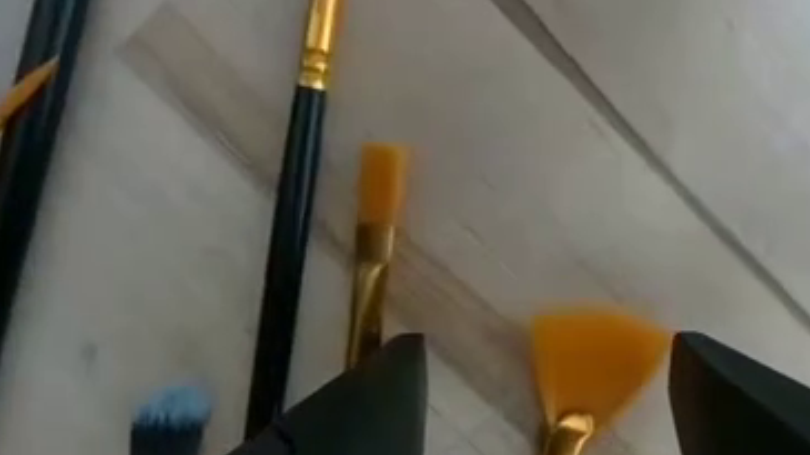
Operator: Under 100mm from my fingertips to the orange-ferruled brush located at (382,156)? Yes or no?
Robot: yes
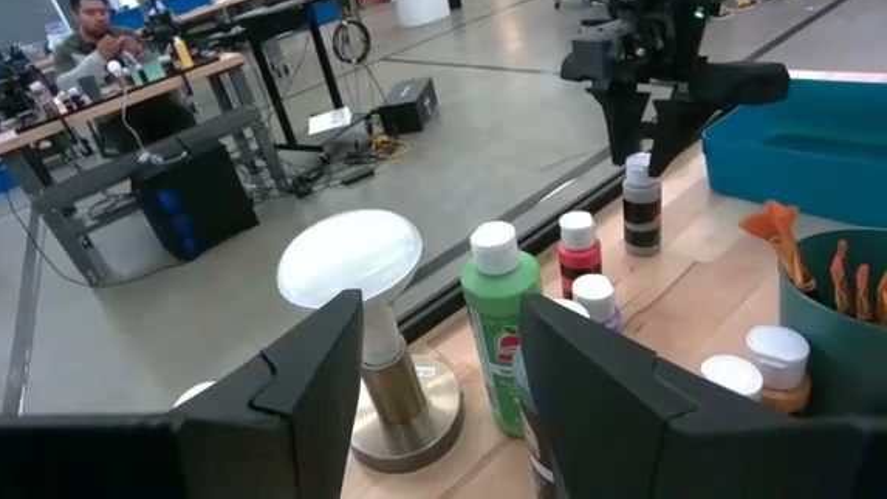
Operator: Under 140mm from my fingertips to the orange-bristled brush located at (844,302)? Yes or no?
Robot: no
